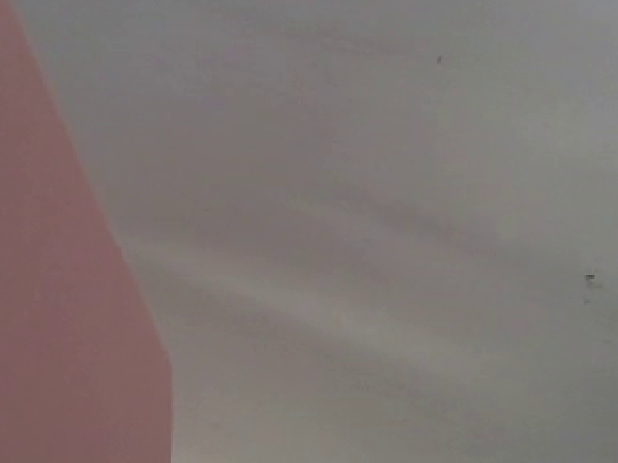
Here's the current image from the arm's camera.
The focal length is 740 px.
### distance from camera to the spot at <583, 399>?
20.3 cm

### Estimate how far from the lens the spot at <176, 85> is.
26.8 cm

### So how far away from us is the spot at <326, 433> in this picture?
21.0 cm

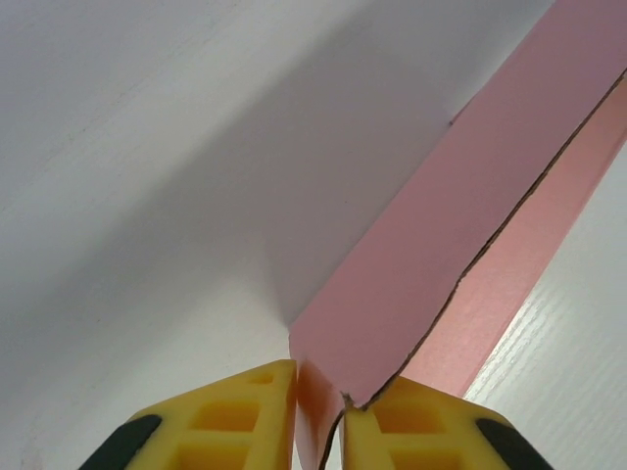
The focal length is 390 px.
### distance from camera to the spot at <436, 32>?
22.6 cm

### Estimate how far from the lens the spot at <558, 330> is.
21.0 cm

### So how far away from us is the spot at <155, 271> in this picture?
19.6 cm

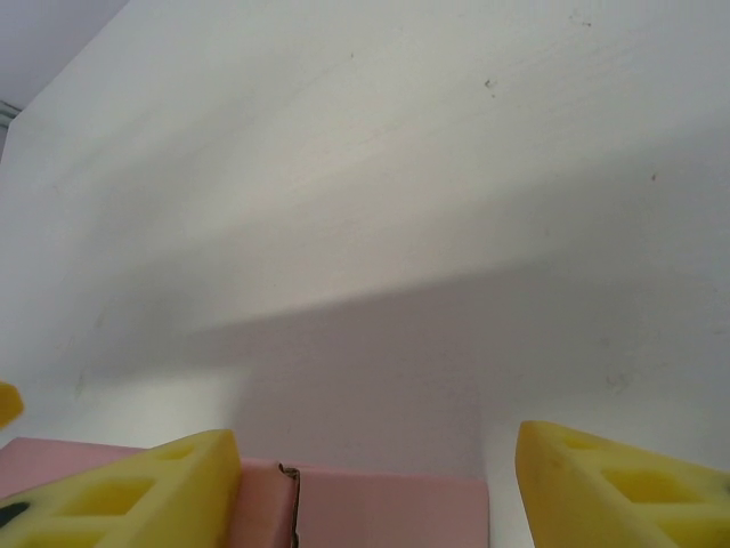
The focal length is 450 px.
### distance from camera to the spot at <164, 23>?
41.9 cm

### Estimate how far from the lens the spot at <581, 454> is.
7.5 cm

### So how far away from us is the spot at <246, 21> in this picture?
33.2 cm

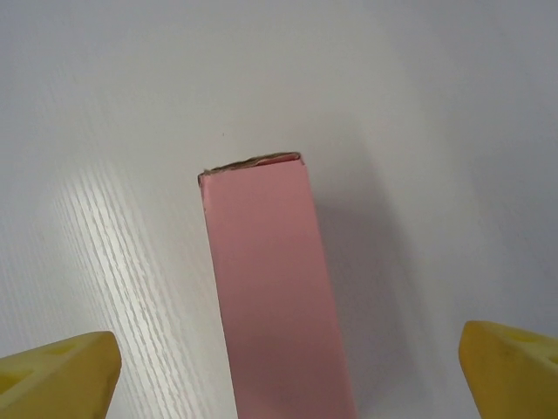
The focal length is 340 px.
### distance from camera to the spot at <438, 122>?
23.3 cm

### Estimate how far from the lens the spot at <508, 81> is.
23.7 cm

### So how far away from us is the spot at <239, 357> in this picture?
11.2 cm

